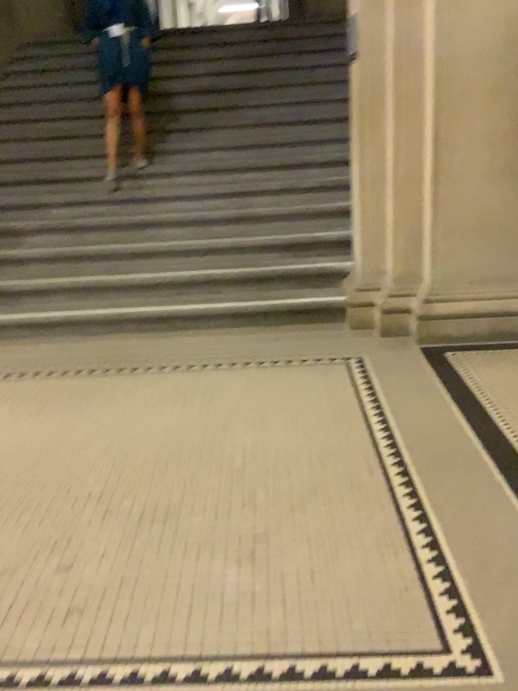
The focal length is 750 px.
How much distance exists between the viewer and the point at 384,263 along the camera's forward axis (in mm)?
4481

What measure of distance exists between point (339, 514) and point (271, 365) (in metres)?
1.55

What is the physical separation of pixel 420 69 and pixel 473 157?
0.56 m

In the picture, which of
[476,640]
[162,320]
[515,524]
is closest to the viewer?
[476,640]

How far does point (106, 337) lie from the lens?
4700 mm

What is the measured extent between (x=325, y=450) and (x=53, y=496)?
3.54ft

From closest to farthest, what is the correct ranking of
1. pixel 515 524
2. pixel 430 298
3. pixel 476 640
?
pixel 476 640 → pixel 515 524 → pixel 430 298

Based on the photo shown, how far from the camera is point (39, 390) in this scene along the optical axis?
158 inches

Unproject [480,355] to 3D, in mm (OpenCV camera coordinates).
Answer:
(1167, 51, 4039)

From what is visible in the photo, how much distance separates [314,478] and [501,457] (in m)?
0.73

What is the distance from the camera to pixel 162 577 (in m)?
2.32

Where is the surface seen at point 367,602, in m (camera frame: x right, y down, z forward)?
(0.30, 0.72, 2.16)

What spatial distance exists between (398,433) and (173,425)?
1001mm

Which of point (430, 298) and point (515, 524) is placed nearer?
point (515, 524)

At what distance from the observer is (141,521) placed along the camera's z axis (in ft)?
8.62

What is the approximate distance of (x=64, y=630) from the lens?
2089 millimetres

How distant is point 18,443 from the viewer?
3339 mm

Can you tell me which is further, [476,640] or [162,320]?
[162,320]

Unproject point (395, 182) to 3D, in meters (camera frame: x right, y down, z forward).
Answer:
(0.78, -0.94, 4.33)

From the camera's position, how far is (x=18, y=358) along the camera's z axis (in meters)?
4.38

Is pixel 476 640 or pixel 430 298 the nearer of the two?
pixel 476 640

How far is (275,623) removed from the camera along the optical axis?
2.09 meters

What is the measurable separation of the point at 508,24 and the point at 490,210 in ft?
3.15
